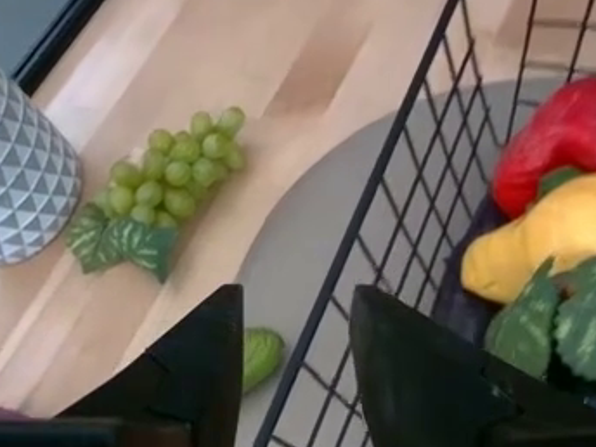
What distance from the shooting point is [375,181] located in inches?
9.87

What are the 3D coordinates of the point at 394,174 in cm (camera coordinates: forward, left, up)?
(40.4, -6.6, 3.5)

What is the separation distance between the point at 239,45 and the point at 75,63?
0.573 ft

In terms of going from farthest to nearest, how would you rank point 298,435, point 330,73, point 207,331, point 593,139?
point 330,73, point 298,435, point 593,139, point 207,331

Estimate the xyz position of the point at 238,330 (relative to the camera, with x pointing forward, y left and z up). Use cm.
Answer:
(9.0, 1.0, -1.7)

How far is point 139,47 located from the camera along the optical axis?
20.89 inches

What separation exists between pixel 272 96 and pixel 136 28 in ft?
0.610

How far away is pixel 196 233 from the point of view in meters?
0.415

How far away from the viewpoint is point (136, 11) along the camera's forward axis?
1.834ft

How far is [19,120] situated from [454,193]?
1.003ft

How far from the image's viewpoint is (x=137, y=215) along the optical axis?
1.219 ft

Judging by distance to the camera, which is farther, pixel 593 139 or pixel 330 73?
pixel 330 73

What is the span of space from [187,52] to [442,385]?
1.618ft

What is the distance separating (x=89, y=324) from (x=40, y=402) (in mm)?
62

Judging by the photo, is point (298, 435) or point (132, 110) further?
point (132, 110)

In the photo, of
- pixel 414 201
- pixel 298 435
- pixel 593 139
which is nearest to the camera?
pixel 593 139

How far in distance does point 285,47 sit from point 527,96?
0.200m

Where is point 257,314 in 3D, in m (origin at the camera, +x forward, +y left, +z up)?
(0.373, 0.028, -0.061)

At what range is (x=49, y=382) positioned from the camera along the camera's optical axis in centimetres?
38.1

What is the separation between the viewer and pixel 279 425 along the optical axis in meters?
0.340

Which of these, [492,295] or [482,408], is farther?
[492,295]

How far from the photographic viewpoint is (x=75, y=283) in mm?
417

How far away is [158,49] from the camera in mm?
523
